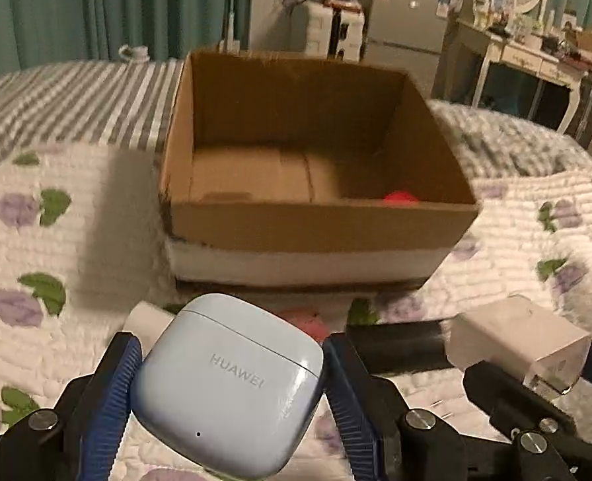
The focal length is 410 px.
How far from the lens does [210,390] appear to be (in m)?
0.09

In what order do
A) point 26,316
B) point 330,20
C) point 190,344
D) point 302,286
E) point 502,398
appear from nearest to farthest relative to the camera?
point 190,344 < point 502,398 < point 26,316 < point 302,286 < point 330,20

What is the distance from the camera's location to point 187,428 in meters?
0.09

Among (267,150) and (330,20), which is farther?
(330,20)

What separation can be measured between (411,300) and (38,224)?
0.33 metres

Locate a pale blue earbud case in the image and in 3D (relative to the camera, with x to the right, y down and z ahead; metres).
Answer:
(229, 384), at (-0.016, 0.036, 0.096)

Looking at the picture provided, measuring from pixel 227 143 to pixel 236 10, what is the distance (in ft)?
6.34

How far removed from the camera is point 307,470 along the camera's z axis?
226 millimetres

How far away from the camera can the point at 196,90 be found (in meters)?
0.36

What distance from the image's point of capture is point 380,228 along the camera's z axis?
262 mm

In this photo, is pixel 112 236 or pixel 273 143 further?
pixel 273 143

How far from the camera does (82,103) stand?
43.3 centimetres

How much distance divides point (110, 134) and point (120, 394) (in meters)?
0.37

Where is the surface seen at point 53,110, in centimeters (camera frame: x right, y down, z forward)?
(-28.3, -15.8, 40.4)

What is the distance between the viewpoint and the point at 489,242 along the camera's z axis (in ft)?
1.32

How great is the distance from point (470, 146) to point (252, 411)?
20.31 inches

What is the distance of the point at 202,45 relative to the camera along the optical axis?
2.07 meters

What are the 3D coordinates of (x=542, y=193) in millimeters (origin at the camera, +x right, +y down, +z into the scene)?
(328, -59, 462)
